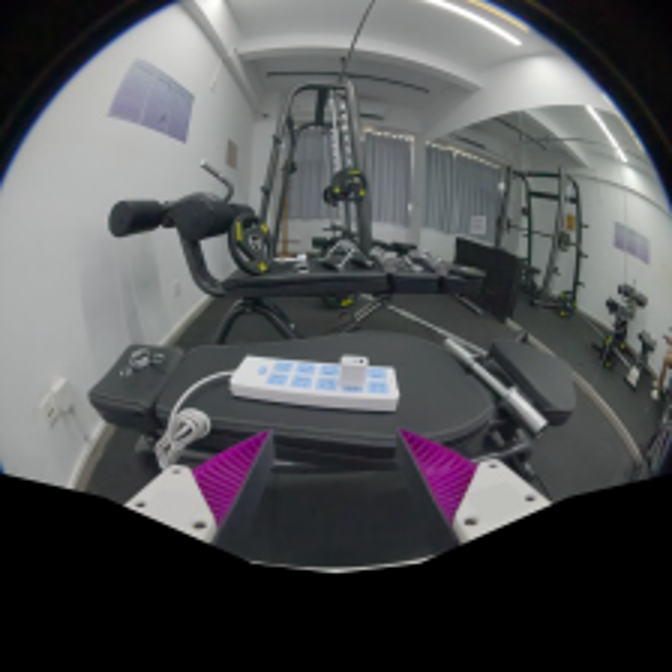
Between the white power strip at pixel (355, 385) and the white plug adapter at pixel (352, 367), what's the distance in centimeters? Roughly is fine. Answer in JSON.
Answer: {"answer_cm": 4}
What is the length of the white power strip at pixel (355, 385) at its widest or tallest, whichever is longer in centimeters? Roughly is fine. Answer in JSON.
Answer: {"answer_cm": 29}
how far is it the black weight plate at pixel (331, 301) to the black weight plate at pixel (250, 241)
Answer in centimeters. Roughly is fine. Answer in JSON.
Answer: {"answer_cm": 133}
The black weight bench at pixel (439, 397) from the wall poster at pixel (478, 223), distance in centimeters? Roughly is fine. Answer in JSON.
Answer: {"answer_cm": 293}
